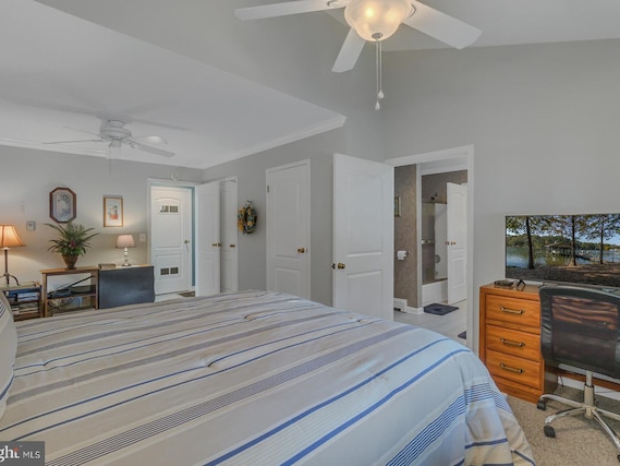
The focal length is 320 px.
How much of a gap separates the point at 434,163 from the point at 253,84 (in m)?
3.32

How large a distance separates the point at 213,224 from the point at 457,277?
13.0ft

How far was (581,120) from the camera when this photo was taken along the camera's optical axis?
97.1 inches

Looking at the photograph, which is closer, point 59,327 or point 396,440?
point 396,440

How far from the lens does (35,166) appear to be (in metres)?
4.23

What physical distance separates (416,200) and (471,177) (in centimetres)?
161

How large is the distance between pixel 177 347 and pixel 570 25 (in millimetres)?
3252

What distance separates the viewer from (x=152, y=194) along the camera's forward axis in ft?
18.8

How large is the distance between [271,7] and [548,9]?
1975mm

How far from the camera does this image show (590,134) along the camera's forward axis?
243 centimetres

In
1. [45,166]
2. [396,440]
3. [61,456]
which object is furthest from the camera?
[45,166]

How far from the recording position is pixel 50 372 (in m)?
1.01

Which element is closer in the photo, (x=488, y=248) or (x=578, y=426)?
(x=578, y=426)

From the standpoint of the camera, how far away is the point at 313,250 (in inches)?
141

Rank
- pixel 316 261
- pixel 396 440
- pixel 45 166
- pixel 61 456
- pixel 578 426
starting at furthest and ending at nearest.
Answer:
pixel 45 166
pixel 316 261
pixel 578 426
pixel 396 440
pixel 61 456

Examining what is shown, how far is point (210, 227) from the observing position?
520 centimetres

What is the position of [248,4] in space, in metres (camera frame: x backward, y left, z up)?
(-2.49, 0.46, 1.74)

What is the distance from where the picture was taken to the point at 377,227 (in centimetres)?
351

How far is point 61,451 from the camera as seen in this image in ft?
2.22

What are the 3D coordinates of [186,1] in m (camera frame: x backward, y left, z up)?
(-2.17, 0.81, 1.53)

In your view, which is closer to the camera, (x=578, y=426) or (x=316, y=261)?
(x=578, y=426)

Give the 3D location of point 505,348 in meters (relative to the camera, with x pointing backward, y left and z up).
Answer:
(-2.47, -1.51, -0.89)

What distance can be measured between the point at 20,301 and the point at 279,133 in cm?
347
